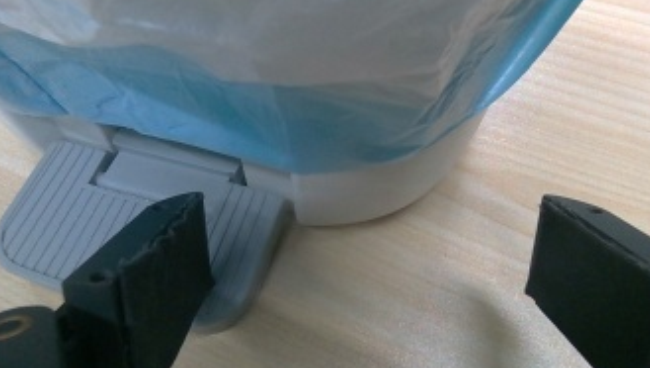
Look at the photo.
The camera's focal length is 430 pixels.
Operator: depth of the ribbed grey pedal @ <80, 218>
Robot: about 0.10 meters
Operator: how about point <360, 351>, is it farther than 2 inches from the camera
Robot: yep
